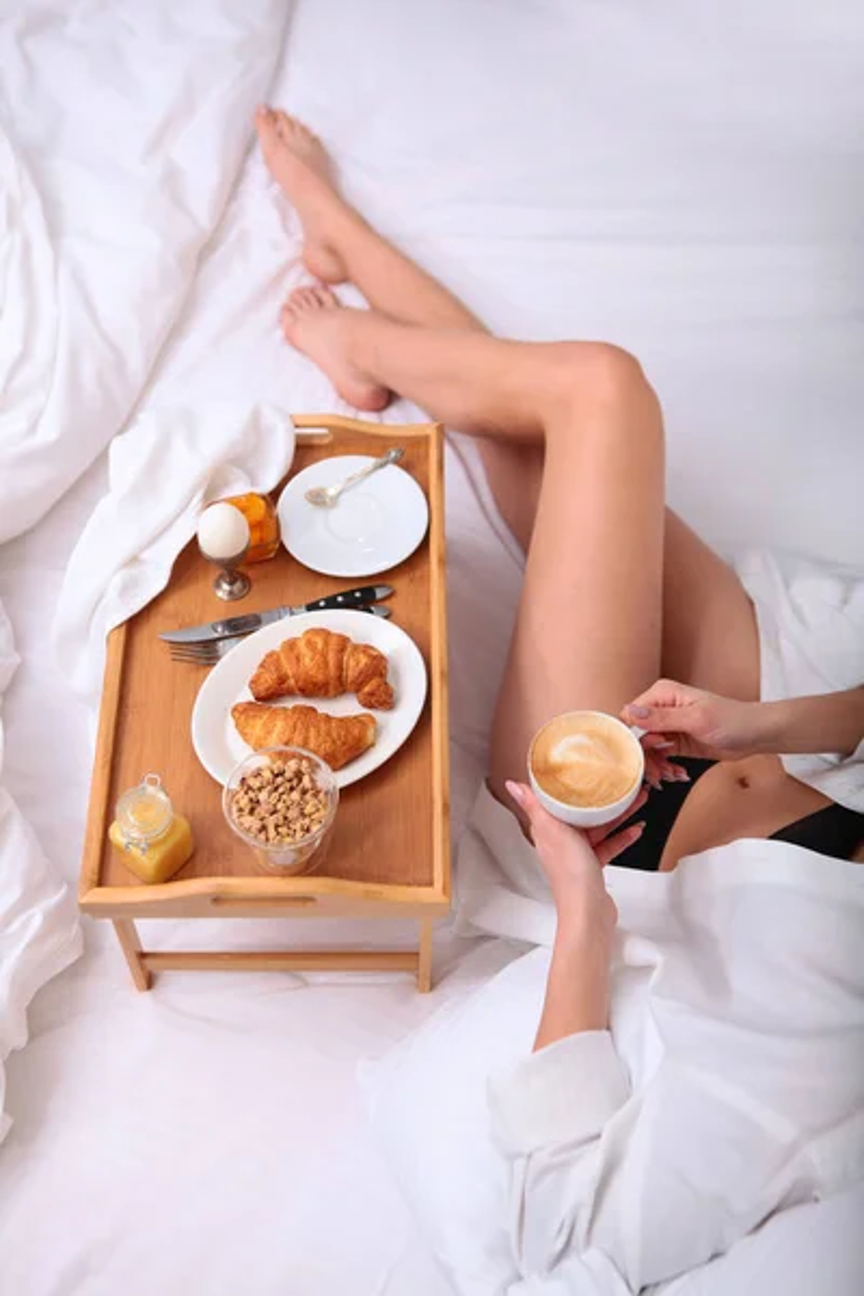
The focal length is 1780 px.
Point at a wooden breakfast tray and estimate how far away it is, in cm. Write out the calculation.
Pixel: (370, 808)
Edges: (219, 964), (379, 424)
Size in pixels = sqrt((379 - 219)**2 + (964 - 424)**2) = 563 px
Real size ~ 49.0 cm
Depth = focal length * real size / size in pixels = 1780 * 49.0 / 563 = 154.9 cm
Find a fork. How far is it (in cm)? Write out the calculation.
Pixel: (225, 644)
Edges: (171, 657), (389, 610)
Size in pixels = sqrt((389 - 171)**2 + (657 - 610)**2) = 223 px
Real size ~ 20.3 cm
Depth = focal length * real size / size in pixels = 1780 * 20.3 / 223 = 162.0 cm
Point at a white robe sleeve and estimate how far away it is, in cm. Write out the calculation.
Pixel: (558, 1161)
Edges: (558, 1290), (560, 1040)
Size in pixels = sqrt((560 - 558)**2 + (1290 - 1040)**2) = 250 px
Real size ~ 19.4 cm
Depth = focal length * real size / size in pixels = 1780 * 19.4 / 250 = 138.1 cm
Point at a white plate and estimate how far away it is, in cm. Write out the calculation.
Pixel: (247, 662)
Edges: (193, 713), (424, 668)
Size in pixels = sqrt((424 - 193)**2 + (713 - 668)**2) = 235 px
Real size ~ 21.0 cm
Depth = focal length * real size / size in pixels = 1780 * 21.0 / 235 = 159.1 cm
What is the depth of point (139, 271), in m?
1.967
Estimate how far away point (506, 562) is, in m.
1.934
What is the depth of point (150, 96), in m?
2.071
